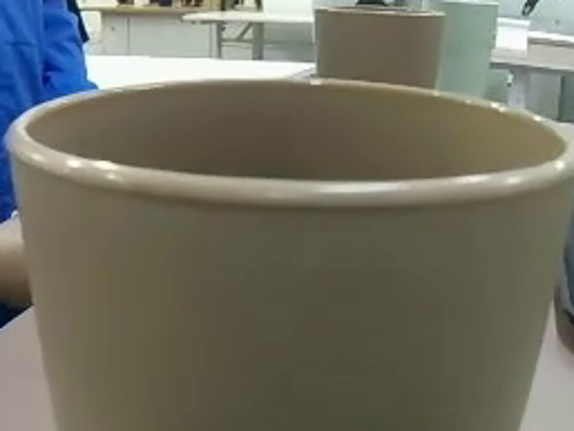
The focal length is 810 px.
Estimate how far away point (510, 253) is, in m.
0.086
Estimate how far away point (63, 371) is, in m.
0.097
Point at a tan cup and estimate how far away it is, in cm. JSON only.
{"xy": [389, 45], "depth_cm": 47.8}
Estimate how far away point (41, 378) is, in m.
0.366
